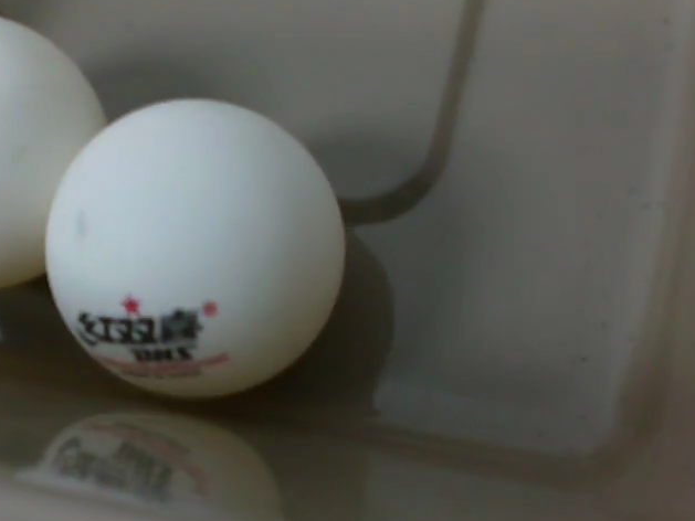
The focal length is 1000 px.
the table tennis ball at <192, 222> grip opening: 37 mm
